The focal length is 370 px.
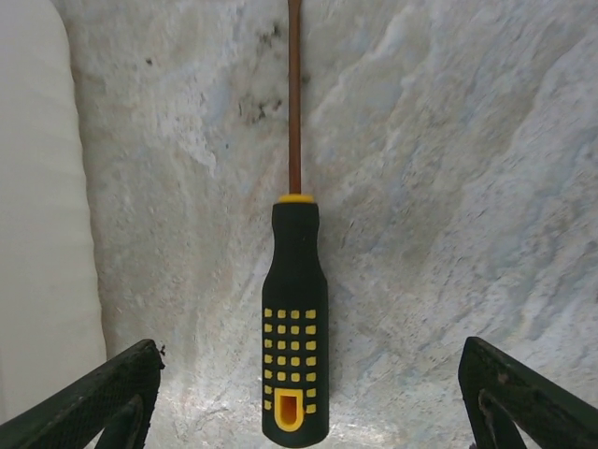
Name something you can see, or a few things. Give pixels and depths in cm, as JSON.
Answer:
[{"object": "screwdriver", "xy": [295, 323], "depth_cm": 13.1}]

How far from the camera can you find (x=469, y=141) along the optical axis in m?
0.14

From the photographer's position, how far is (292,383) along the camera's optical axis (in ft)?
0.43

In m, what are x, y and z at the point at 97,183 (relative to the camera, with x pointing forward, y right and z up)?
(0.176, -0.099, 0.020)

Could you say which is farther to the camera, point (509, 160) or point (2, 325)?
point (509, 160)

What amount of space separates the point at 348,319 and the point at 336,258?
2.6 cm

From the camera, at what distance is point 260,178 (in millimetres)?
160

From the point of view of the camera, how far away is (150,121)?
0.17m

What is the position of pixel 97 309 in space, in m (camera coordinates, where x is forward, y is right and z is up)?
(0.169, -0.095, -0.039)

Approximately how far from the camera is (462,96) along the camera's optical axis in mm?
143

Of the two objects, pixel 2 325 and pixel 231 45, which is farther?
pixel 231 45

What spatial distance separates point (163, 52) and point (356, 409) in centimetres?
18.0

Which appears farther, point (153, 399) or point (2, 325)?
point (2, 325)

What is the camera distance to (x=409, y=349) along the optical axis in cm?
14.8

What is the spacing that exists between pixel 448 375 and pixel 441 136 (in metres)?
0.10

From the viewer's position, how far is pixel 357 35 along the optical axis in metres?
0.15

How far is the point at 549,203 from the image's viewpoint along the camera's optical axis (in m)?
0.14

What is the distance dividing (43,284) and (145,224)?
47mm
